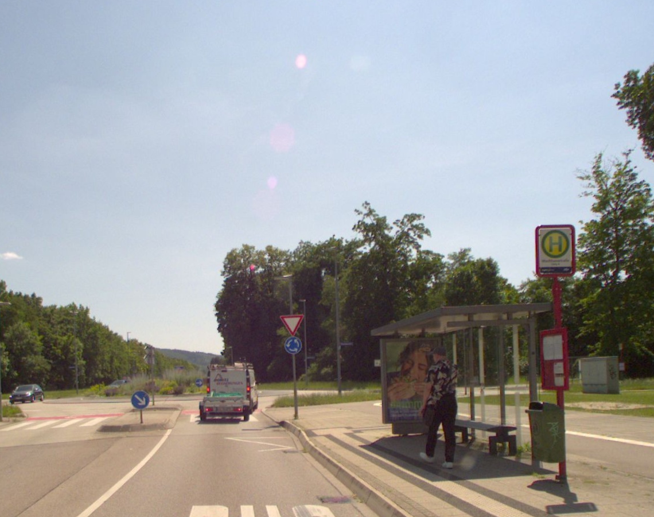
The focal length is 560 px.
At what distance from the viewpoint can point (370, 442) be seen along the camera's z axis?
37.9ft

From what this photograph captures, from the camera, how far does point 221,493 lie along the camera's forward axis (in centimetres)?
691

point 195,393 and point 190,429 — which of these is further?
point 195,393

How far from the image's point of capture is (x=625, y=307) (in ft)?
191

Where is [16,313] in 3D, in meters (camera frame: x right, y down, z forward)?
(-43.02, 6.72, 70.94)

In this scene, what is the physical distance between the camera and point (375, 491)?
6590mm

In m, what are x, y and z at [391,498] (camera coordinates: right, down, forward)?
(0.73, 2.69, 6.21)

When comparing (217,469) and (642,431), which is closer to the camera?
(217,469)

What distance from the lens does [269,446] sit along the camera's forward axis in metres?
12.5

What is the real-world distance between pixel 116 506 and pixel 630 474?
6.34 metres

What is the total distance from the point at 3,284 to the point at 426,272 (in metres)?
56.1

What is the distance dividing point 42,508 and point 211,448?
250 inches

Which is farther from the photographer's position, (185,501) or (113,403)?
(113,403)

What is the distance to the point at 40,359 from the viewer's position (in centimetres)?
6825

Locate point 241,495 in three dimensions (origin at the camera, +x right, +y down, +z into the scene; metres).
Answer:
(-1.14, 3.08, 6.92)

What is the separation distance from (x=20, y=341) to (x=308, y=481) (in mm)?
70838

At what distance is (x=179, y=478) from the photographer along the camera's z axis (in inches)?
320

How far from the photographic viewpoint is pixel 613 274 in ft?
199

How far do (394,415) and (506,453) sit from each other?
3.39 meters

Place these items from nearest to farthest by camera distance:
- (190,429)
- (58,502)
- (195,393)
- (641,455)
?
1. (58,502)
2. (641,455)
3. (190,429)
4. (195,393)

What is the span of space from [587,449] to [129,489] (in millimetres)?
7332

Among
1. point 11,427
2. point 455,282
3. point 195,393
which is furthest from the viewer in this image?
point 455,282

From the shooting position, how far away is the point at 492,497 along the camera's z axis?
6137mm
